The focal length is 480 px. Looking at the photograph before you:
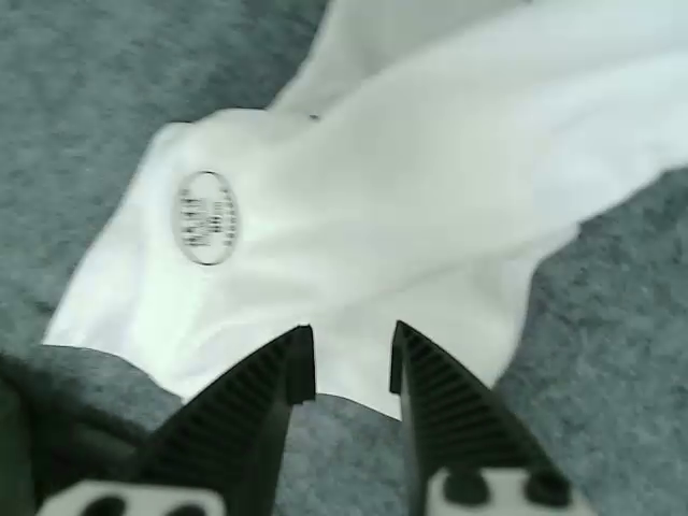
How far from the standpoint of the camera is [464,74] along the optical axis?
0.18m

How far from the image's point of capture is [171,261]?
208mm

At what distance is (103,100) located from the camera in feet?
0.66

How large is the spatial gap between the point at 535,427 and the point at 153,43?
229 mm

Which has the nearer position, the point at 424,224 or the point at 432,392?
the point at 432,392

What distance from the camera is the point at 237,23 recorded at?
0.631 feet

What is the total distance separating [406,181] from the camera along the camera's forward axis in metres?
0.19

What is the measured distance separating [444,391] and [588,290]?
0.13 metres

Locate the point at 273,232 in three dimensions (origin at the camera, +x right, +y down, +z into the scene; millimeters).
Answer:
(-28, -11, 201)

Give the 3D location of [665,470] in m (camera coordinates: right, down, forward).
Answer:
(0.144, 0.094, 0.214)

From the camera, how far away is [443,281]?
20.1 centimetres

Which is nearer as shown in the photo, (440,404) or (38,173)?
(440,404)

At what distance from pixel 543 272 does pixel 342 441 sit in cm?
11.6

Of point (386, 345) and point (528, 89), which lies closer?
point (528, 89)

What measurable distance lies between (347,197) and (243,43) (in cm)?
7.4

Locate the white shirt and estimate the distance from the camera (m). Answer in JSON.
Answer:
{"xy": [409, 194], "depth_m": 0.194}

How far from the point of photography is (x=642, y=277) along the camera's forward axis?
0.20 metres

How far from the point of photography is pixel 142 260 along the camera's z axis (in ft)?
0.69
